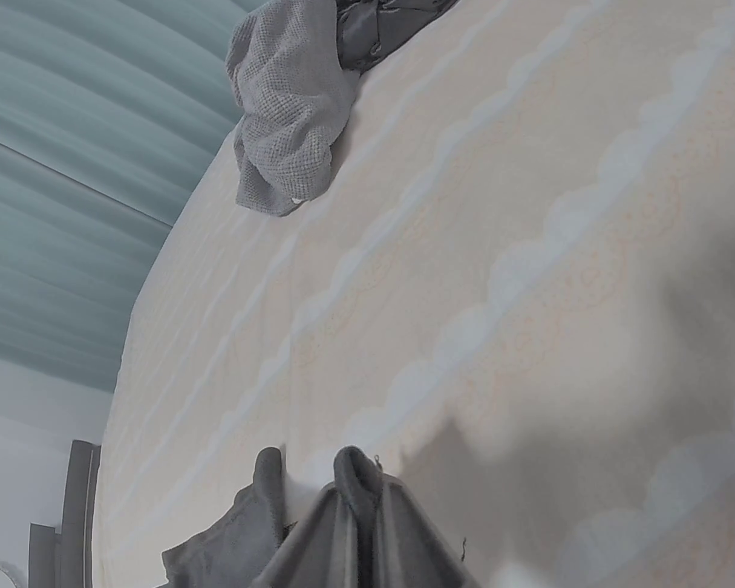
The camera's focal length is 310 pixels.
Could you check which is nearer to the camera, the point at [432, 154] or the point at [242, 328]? the point at [432, 154]
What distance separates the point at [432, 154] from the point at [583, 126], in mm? ~75mm
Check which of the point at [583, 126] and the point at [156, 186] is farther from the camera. the point at [156, 186]
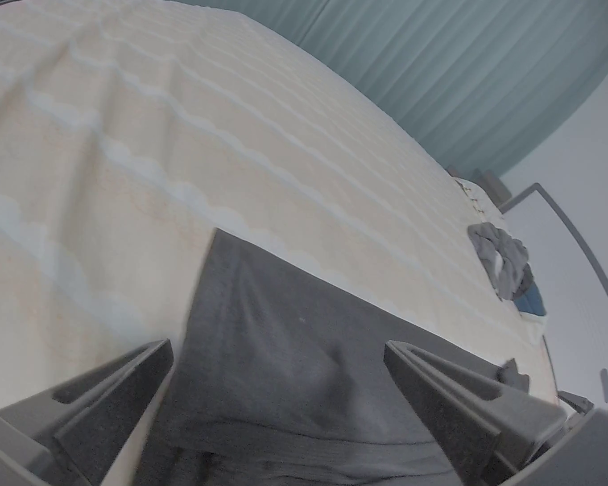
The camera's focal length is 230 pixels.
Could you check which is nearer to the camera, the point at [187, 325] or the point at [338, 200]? the point at [187, 325]
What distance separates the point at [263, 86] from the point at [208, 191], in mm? ~240mm
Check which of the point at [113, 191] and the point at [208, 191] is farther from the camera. the point at [208, 191]
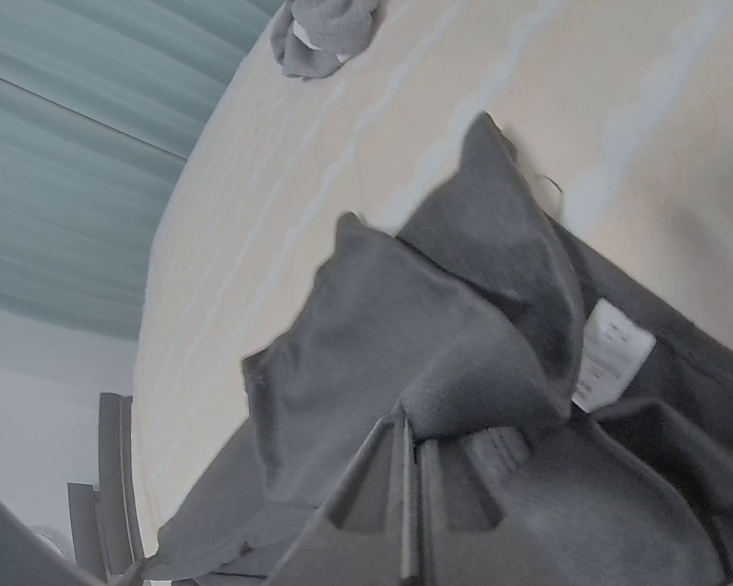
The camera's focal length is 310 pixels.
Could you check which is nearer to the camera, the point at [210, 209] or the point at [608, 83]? the point at [608, 83]
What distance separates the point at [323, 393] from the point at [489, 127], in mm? ~153mm
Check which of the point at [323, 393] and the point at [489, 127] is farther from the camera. the point at [323, 393]
